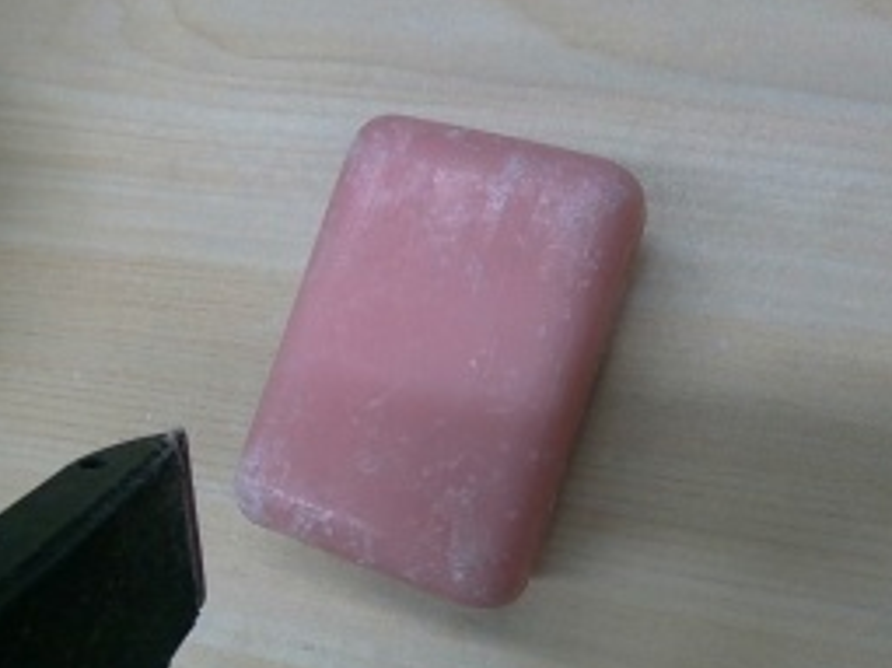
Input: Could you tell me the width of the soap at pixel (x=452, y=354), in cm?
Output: 5.2 centimetres
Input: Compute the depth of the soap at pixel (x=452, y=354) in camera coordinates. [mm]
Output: 122 millimetres
